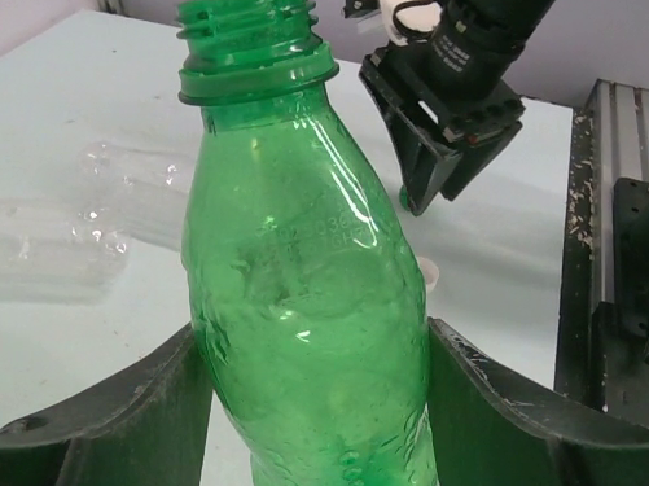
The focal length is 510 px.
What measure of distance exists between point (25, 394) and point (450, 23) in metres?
0.370

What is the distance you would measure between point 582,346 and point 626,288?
65mm

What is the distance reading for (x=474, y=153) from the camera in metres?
0.390

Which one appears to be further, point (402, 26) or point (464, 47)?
point (402, 26)

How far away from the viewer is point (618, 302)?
39.6cm

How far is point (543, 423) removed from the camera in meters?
0.074

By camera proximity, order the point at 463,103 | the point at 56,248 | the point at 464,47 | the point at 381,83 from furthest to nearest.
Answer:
the point at 56,248
the point at 381,83
the point at 463,103
the point at 464,47

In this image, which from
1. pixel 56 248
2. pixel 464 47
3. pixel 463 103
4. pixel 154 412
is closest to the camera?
pixel 154 412

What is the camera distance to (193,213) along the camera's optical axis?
11.4cm

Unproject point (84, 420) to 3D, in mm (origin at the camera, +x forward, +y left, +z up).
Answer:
(76, 37, -27)

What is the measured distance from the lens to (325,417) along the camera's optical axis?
0.395ft

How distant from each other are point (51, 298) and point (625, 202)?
510 millimetres

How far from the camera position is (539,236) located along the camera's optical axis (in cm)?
45.7

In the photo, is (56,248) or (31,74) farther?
(31,74)

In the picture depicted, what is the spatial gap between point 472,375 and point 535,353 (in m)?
0.305

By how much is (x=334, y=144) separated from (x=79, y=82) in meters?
0.612

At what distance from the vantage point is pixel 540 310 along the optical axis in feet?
1.309

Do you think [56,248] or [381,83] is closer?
[381,83]

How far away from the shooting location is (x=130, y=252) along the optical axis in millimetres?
428

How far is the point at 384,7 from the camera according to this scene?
378 millimetres

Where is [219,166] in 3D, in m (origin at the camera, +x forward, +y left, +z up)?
(0.108, 0.022, 0.016)

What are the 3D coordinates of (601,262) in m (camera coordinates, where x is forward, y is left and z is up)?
(0.437, -0.242, -0.017)

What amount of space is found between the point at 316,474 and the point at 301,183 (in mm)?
76
